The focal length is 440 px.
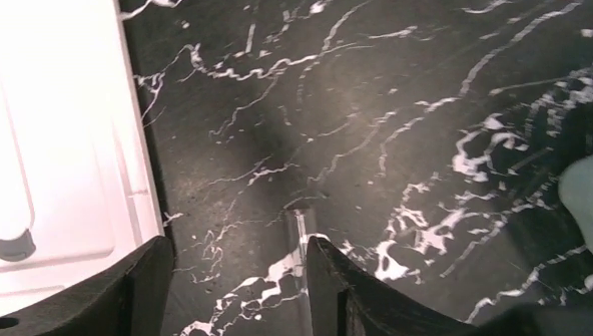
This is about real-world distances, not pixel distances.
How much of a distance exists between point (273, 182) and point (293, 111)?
4.7cm

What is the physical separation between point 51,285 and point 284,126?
0.644 ft

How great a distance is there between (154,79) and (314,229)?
142 millimetres

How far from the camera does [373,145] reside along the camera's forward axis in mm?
285

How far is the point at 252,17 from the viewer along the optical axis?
27.3cm

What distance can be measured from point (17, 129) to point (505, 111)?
31.5cm

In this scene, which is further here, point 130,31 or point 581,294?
point 581,294

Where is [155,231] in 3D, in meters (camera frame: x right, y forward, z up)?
(-0.093, 0.277, -0.041)

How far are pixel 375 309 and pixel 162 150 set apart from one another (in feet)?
0.748

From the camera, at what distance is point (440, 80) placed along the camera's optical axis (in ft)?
0.921

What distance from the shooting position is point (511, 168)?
288 mm

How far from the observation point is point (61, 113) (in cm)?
27.4

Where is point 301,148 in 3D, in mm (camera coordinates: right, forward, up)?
(2, 284, 12)

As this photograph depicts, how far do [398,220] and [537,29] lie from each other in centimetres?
14.2

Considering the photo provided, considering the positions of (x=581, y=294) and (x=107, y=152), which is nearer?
(x=107, y=152)

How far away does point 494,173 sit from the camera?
11.36 inches

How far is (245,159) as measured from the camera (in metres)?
0.284

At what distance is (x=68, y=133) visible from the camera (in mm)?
276

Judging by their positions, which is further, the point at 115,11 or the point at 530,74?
the point at 530,74

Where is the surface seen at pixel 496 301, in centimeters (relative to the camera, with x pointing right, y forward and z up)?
(13.4, 29.9, -9.0)

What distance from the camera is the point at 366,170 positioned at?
0.940ft
